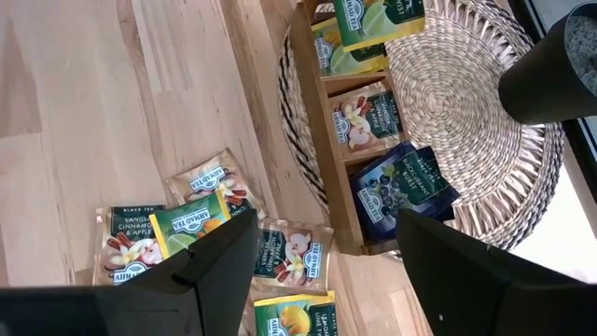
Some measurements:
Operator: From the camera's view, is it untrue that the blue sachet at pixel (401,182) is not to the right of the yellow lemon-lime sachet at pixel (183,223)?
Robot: Yes
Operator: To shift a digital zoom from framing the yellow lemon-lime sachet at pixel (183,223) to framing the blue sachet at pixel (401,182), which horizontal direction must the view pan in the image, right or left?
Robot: Right
